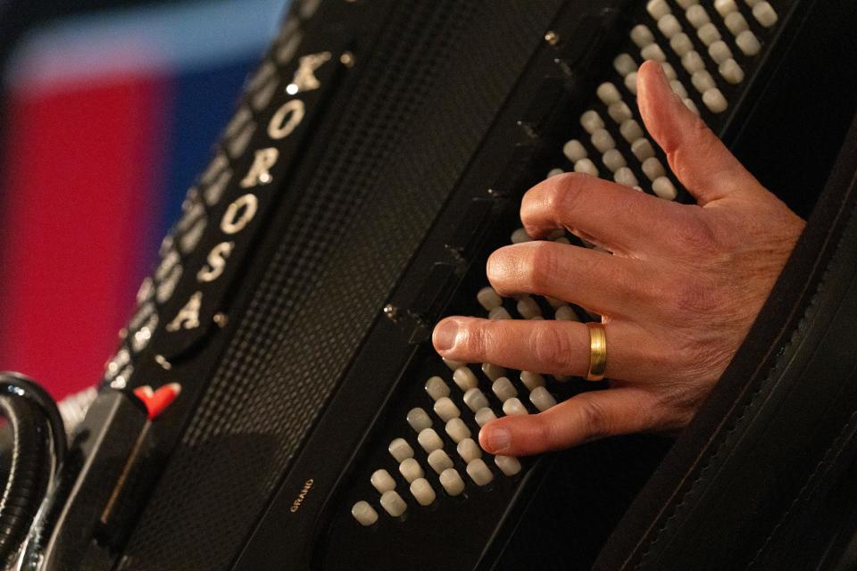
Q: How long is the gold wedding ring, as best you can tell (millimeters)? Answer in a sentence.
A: I'd guess 21 mm.
